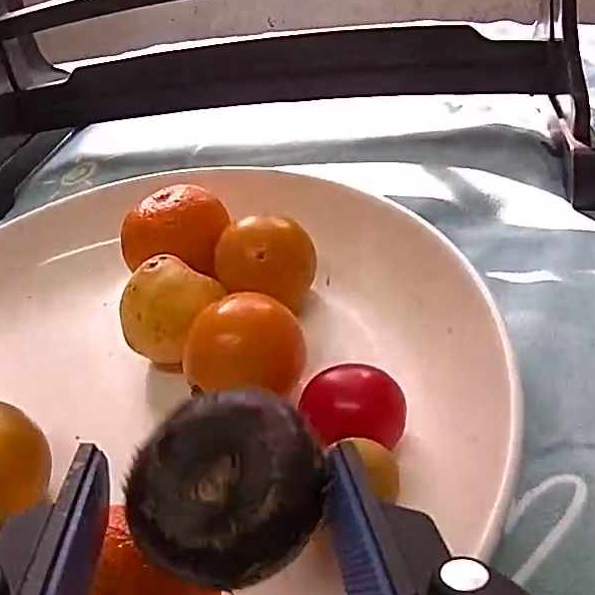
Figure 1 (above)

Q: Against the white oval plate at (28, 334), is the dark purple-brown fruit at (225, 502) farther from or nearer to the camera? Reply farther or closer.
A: Closer.
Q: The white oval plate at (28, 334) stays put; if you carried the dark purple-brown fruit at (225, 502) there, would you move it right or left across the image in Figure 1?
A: Left.
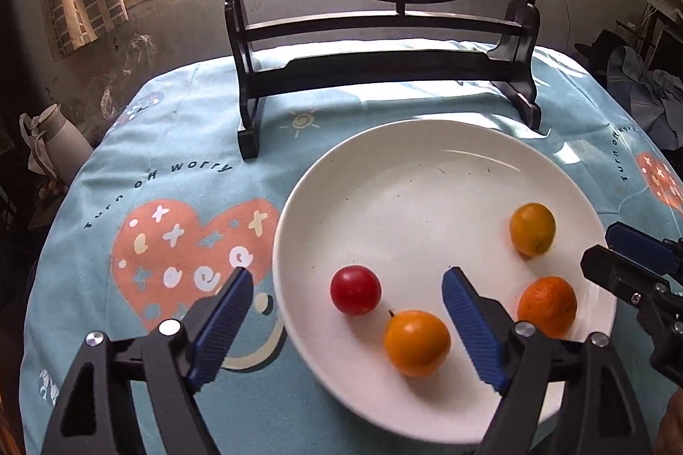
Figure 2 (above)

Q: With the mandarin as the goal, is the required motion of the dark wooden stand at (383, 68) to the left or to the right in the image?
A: Right.
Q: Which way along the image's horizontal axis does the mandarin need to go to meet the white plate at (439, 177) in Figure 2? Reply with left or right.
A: Left.
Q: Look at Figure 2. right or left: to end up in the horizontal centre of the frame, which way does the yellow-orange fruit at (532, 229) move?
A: Left.
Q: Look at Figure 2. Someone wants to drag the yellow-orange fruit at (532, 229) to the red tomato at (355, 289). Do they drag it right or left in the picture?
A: Left.
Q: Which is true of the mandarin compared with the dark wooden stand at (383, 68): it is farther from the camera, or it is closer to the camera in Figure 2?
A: Closer.
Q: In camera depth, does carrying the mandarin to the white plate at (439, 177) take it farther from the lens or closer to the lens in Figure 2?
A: Farther.
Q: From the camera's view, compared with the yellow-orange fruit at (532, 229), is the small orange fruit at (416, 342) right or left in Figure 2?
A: Left.
